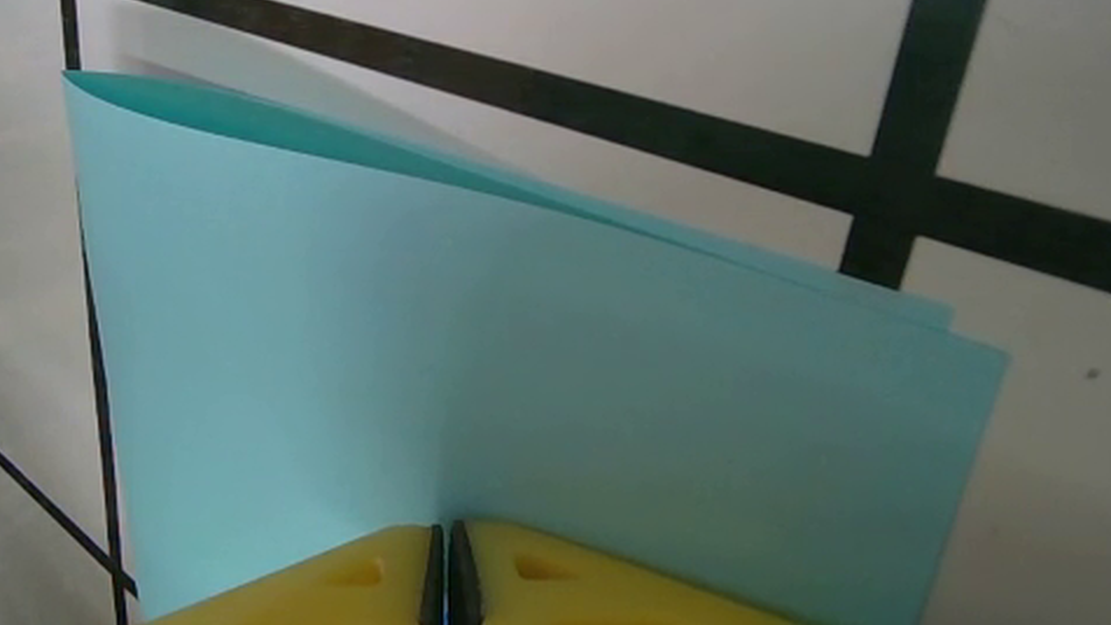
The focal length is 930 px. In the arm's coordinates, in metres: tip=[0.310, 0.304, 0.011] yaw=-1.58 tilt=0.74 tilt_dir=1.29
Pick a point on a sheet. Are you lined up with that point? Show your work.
Sheet: at (481, 336)
Spot straight below the gripper: (462, 562)
Offset right in the image ~ 0.005 m
Offset up in the image ~ 0.027 m
Image right, in the arm's axes = (cos(yaw), sin(yaw)) = (cos(-1.58), sin(-1.58)) = (-0.009, -1.000)
Image up, in the arm's axes = (-sin(yaw), cos(yaw)) = (1.000, -0.009)
Move = offset right * image right + offset up * image up = 0.005 * (-0.009, -1.000) + 0.027 * (1.000, -0.009) = (0.027, -0.005) m
Goal = tip + move = (0.310, 0.304) + (0.027, -0.005) = (0.337, 0.299) m
Length of the move = sqrt(0.027**2 + (-0.005)**2) = 0.027 m
Lined up (within 0.02 m)? 0.027 >= 0.02, so no
